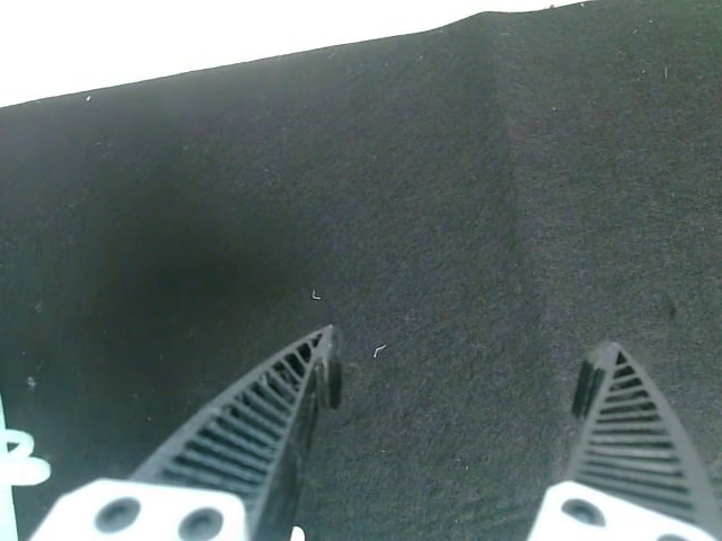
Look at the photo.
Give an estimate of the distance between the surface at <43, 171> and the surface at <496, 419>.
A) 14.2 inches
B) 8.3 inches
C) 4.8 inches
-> A)
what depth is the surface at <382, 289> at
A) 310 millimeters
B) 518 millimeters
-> A)
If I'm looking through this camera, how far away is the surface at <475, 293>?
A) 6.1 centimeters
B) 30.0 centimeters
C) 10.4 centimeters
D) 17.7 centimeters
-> B)
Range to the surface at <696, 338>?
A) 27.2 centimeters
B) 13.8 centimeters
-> A)
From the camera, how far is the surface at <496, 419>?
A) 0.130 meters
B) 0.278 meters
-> B)
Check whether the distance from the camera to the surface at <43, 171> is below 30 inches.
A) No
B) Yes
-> B)
